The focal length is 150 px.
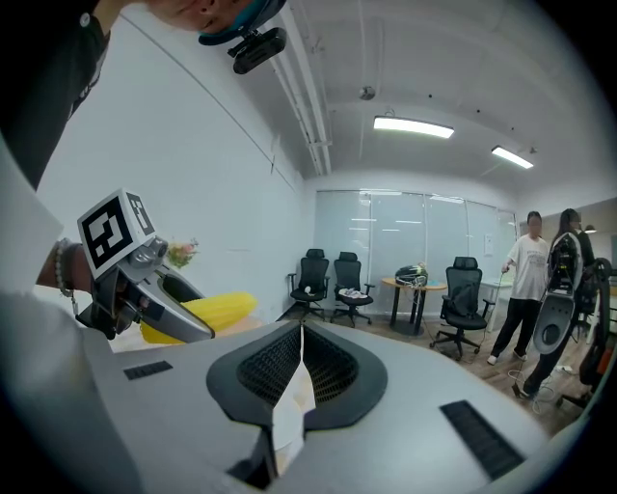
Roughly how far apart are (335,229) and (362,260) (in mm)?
723

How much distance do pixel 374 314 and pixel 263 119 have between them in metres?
3.206

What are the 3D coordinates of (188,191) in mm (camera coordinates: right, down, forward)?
(-664, -315, 671)

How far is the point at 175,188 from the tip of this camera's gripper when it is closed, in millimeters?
908

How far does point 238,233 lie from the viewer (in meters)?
1.137

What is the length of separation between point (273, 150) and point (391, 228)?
2168 millimetres

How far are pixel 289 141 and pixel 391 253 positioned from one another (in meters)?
2.429

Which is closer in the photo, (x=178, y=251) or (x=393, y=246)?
(x=178, y=251)

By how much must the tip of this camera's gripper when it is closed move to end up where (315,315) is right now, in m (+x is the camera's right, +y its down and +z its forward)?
(0.161, 1.025, 2.059)

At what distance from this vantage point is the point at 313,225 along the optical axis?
259.9cm

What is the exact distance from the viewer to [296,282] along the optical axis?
2484 mm

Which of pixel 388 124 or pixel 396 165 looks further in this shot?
pixel 396 165

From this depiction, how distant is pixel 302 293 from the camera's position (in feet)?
6.769

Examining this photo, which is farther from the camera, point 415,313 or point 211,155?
point 415,313

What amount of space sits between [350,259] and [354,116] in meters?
2.354

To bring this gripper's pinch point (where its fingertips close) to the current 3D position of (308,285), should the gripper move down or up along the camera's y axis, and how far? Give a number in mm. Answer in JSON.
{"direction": "down", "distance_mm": 565}

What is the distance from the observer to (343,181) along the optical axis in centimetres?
248.9

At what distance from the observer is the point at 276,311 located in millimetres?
1854

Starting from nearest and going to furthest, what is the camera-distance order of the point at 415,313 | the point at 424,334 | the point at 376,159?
the point at 424,334 → the point at 415,313 → the point at 376,159

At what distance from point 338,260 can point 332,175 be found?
1555mm

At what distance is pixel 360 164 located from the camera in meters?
2.411

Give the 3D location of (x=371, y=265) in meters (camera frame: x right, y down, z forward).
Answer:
(1.123, 0.320, 2.369)

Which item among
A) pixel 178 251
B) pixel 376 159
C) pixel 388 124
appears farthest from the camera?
pixel 376 159

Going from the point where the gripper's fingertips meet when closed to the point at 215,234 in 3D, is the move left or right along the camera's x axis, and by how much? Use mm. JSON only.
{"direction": "left", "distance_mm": 607}

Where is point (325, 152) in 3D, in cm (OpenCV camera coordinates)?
(29.1, -140.5, 195.9)

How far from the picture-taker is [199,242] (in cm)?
78.1

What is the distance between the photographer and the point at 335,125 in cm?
209.6
